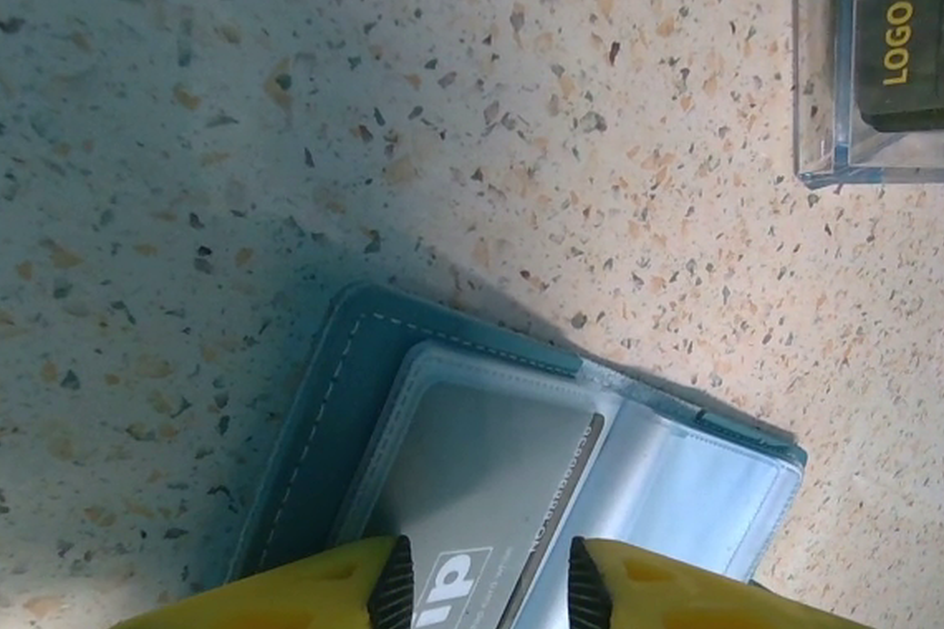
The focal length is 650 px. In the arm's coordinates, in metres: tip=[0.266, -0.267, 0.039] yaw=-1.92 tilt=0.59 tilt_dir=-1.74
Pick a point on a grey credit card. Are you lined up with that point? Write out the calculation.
Grey credit card: at (476, 467)
Going straight down, the gripper lands at: (423, 496)
Gap right in the picture ≈ 0.011 m
Gap up in the picture ≈ 0.002 m
Picture right, in the arm's axes = (cos(yaw), sin(yaw)) = (cos(-1.92), sin(-1.92)) = (-0.342, -0.940)
Picture up, in the arm's axes = (-sin(yaw), cos(yaw)) = (0.940, -0.342)
Move = gap right * picture right + gap up * picture up = 0.011 * (-0.342, -0.940) + 0.002 * (0.940, -0.342) = (-0.002, -0.011) m
Goal = tip + move = (0.266, -0.267) + (-0.002, -0.011) = (0.264, -0.278) m
Distance to move = sqrt((-0.002)^2 + (-0.011)^2) = 0.011 m
Lined up (within 0.02 m)? 0.011 < 0.02, so yes
